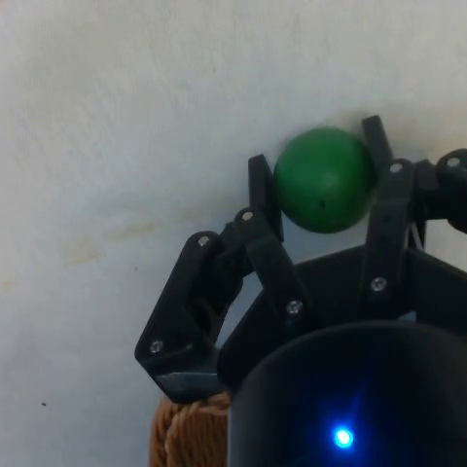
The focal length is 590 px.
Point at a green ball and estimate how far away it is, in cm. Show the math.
Position in the image: (324, 180)
Edge pixels: (310, 231), (337, 128)
Apparent span = √((337 − 310)² + (231 − 128)²) = 106 px
True span ≈ 4.2 cm
Distance from the camera = focal length × true span / apparent span = 590 × 4.2 / 106 = 23.4 cm
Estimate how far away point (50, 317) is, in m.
0.333
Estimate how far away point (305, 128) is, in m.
0.257
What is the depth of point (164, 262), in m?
0.303
